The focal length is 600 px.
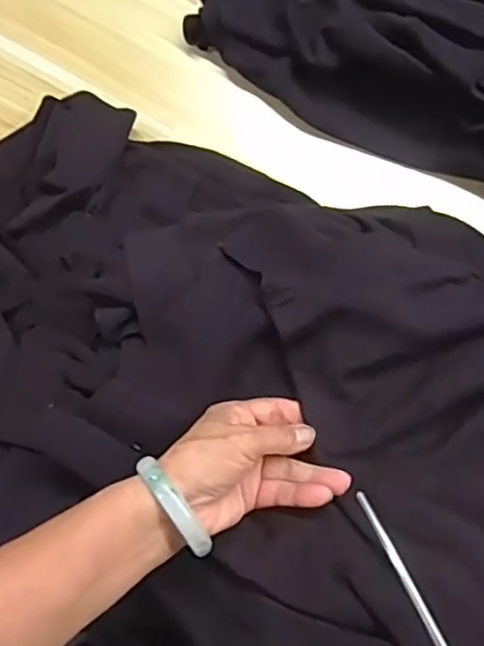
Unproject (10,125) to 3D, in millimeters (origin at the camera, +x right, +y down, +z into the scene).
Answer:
(-228, -198, 628)

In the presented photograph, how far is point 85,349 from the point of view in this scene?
0.49 metres

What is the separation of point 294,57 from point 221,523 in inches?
16.93

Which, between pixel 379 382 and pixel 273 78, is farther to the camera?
pixel 273 78

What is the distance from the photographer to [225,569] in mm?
401

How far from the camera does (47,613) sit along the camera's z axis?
351 mm

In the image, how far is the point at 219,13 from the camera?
58.5 centimetres

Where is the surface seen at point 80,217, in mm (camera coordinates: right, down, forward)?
(-145, -97, 569)

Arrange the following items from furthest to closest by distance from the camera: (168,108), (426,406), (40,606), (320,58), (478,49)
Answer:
1. (168,108)
2. (320,58)
3. (478,49)
4. (426,406)
5. (40,606)

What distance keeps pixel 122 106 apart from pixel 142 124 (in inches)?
0.99

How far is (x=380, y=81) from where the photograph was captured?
1.819 ft

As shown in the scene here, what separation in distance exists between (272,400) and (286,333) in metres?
0.05

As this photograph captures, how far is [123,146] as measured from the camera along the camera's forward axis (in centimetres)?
57.6

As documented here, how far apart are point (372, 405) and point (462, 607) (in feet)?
0.49

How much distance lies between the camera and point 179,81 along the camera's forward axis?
62.3 centimetres

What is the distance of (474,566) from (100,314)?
0.33m

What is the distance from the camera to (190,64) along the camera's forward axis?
0.62 m

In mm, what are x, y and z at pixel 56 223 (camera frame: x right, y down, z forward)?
(-167, -92, 576)

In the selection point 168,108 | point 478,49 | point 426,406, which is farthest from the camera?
point 168,108

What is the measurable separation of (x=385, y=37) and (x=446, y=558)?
43.5 centimetres

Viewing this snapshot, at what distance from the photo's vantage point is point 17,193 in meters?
0.60

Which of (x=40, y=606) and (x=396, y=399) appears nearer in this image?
(x=40, y=606)

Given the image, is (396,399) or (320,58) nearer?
(396,399)
